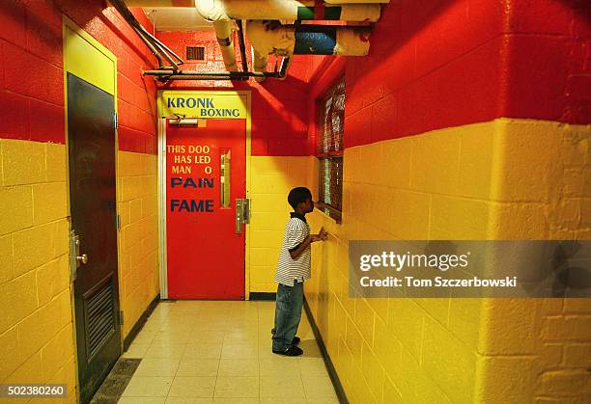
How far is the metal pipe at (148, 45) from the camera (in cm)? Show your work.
Edge pixels: (135, 26), (163, 67)
Actual size ≈ 43.3 cm
Apparent size = √((163 - 135)² + (67 - 26)²) = 50 px
Focal length ≈ 380 px
Depth = focal length · actual size / apparent size = 380 · 43.3 / 50 = 329.1 cm
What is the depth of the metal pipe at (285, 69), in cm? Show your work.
Edge pixels: (288, 56), (280, 80)
Actual size ≈ 23.0 cm
Apparent size = √((288 - 280)² + (80 - 56)²) = 25 px
Depth = focal length · actual size / apparent size = 380 · 23.0 / 25 = 349.6 cm
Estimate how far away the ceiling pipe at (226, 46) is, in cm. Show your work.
Edge pixels: (222, 20), (227, 71)
Actual size ≈ 37.8 cm
Apparent size = √((227 - 222)² + (71 - 20)²) = 51 px
Depth = focal length · actual size / apparent size = 380 · 37.8 / 51 = 281.6 cm
